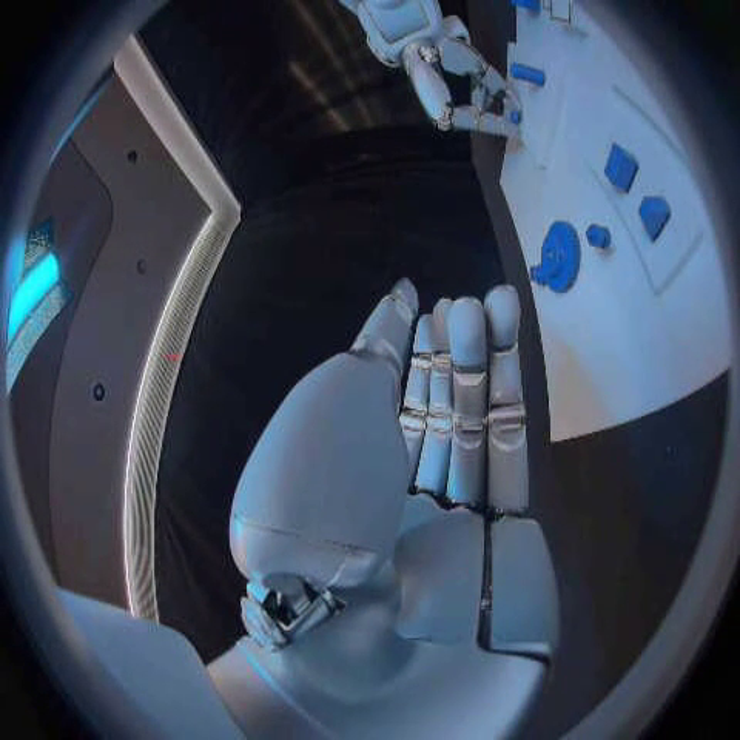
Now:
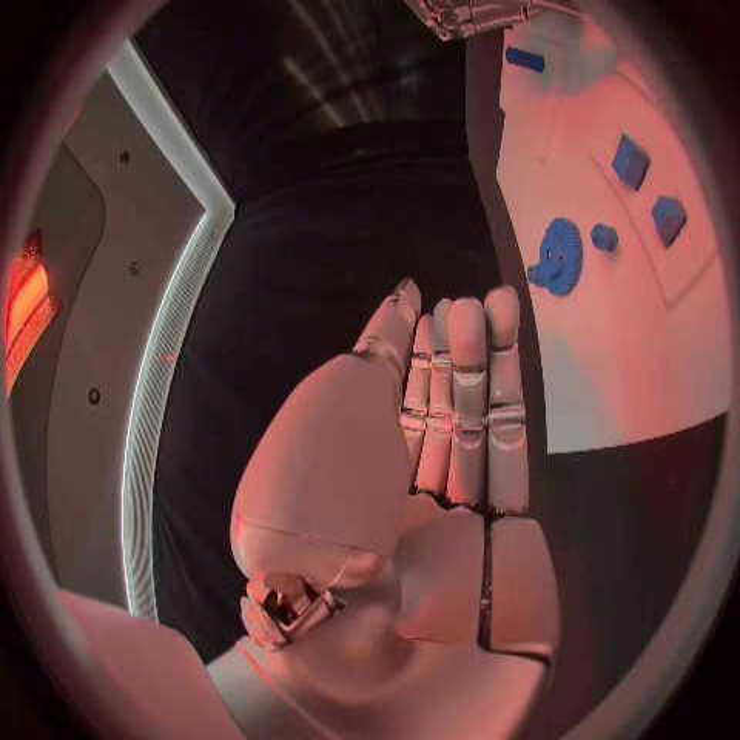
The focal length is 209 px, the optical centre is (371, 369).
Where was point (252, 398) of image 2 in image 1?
[257, 396]
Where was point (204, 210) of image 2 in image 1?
[210, 211]
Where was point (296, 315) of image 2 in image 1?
[302, 315]
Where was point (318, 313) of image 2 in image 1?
[324, 314]
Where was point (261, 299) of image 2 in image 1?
[267, 300]
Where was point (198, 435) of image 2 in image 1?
[202, 433]
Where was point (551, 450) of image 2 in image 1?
[553, 437]
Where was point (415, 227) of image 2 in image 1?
[419, 230]
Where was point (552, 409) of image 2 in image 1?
[554, 399]
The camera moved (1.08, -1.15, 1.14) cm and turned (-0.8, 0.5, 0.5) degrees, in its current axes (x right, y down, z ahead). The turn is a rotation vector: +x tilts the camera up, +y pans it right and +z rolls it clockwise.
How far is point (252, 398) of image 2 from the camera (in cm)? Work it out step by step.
Match in image 1: (257, 396)
Lens distortion: too large to triangulate
Estimated depth: about 72.6 cm
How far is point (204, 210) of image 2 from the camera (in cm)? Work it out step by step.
Match in image 1: (210, 211)
Lens distortion: too large to triangulate
Estimated depth: about 105.2 cm
